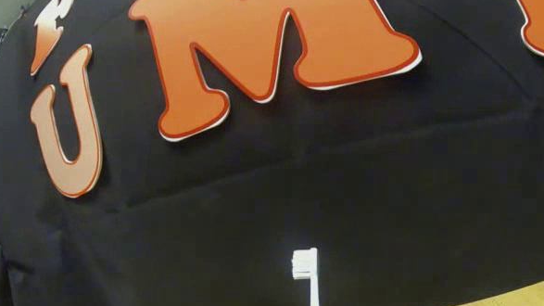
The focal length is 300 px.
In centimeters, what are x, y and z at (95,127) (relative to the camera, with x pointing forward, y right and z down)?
(45.8, -31.0, -6.8)

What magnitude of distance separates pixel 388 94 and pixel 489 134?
13.5 cm

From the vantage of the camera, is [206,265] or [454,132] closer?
[454,132]

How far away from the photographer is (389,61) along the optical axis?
1.019 feet

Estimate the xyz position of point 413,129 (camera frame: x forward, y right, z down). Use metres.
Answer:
(0.316, 0.161, -0.037)

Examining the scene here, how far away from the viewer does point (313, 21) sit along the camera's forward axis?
33.1cm

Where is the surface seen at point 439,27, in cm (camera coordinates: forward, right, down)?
(28.3, 18.7, -18.4)

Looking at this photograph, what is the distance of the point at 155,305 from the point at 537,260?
2.263 ft

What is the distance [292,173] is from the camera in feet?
1.221

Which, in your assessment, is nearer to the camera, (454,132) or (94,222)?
(454,132)

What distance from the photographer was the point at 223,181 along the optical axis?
0.403 meters

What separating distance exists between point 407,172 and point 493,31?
243mm

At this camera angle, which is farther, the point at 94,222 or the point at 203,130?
the point at 94,222

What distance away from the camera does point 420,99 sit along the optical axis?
30.8cm

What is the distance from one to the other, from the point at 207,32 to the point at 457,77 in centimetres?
32.2

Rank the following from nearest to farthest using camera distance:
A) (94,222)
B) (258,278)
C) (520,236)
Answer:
(520,236), (258,278), (94,222)

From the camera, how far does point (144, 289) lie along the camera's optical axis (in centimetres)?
48.7

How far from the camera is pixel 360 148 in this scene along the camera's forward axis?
34.0 centimetres

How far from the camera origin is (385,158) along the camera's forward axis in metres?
0.332

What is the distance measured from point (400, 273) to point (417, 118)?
23.6 centimetres

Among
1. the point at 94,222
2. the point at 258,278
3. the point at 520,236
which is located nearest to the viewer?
the point at 520,236

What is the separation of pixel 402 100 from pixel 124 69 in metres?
0.416

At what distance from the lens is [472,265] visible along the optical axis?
12.21 inches
